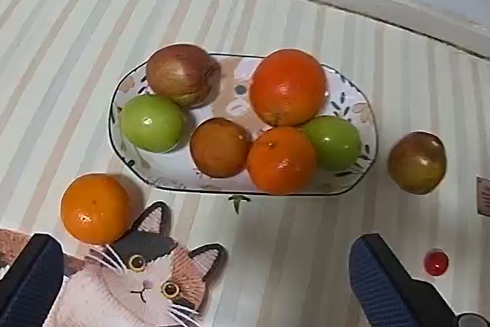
Does nudging the orange at <283, 156> on its left side, as the camera sees it, move it closer or farther, relative to the green apple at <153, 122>?
Farther.
Project the centers of the orange at <283, 156> and the green apple onto the image's horizontal axis. Which end of the resulting interval, right or left, comes from the orange at <283, 156>?
Right.
